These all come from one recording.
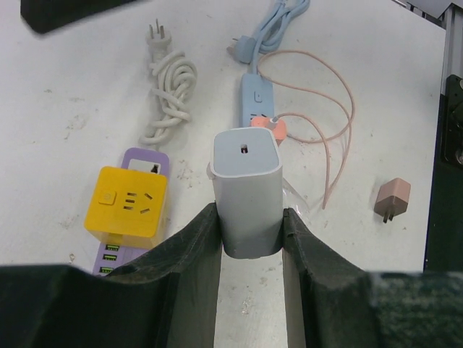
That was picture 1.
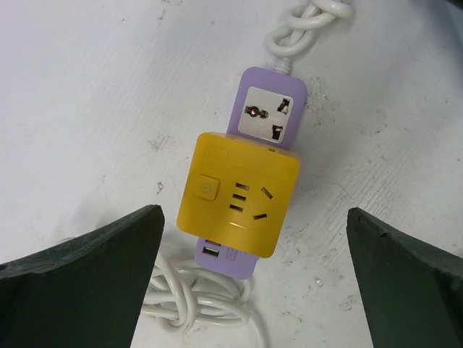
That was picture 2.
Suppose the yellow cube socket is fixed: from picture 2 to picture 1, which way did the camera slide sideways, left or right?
right
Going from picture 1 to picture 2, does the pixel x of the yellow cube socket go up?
yes
